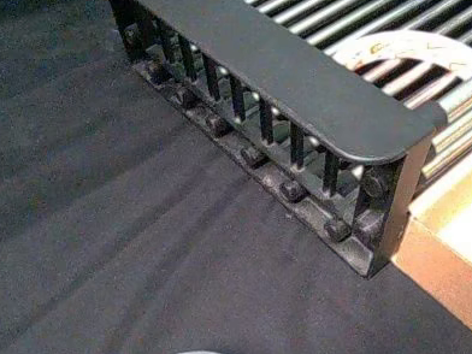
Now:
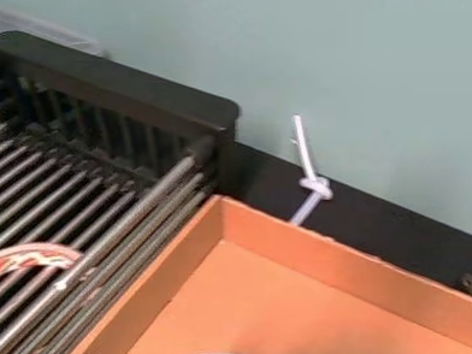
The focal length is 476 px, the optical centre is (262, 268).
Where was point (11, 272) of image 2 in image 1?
[386, 60]
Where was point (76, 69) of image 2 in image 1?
out of view
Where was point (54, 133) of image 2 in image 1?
out of view
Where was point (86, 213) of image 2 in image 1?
[460, 19]
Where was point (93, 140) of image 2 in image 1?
out of view
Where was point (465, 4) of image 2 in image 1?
out of view
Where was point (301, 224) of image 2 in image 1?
out of view
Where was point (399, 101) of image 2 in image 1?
out of view
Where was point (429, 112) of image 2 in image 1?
out of view
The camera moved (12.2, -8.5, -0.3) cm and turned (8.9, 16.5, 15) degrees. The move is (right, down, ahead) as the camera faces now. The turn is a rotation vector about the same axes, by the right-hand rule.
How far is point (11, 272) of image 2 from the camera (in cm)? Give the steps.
Match in image 1: (386, 60)
Lens distortion: small
Corrected for the turn = (386, 60) rotated by (-8.9, -16.5, -15) degrees = (200, 140)
Disparity in x = 200 - 11 = 189 px
Pixels from centre = 200 - 262 = -62 px
Depth = (focal length * move right - pixels from centre * move ahead) / disparity = (476 * 12.2 - (-62) * (-0.3)) / 189 = (5807.2 - 18.6) / 189 = 5788.6 / 189 = 30.6 cm
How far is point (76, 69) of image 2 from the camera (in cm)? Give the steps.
Match in image 1: out of view, so can't triangulate
Estimated depth ~ 32.6 cm
